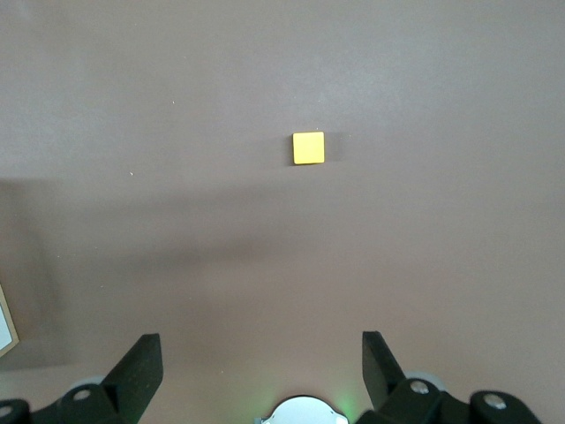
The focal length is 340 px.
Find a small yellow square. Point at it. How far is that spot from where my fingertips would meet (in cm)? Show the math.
Where the fingertips would meet: pixel (262, 337), depth ≈ 16.4 cm
Small yellow square: pixel (306, 143), depth ≈ 58.6 cm
Forward = object depth - fingertip depth = 58.6 - 16.4 = 42.2 cm
Right of the fingertips ≈ 4.9 cm
Down from the fingertips ≈ -17.9 cm
Distance = √(forward² + right² + down²) = √(42.2² + 4.9² + (-17.9)²) = 46.1 cm
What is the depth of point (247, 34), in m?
0.57
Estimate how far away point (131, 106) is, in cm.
59.8
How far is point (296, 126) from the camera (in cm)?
59.9
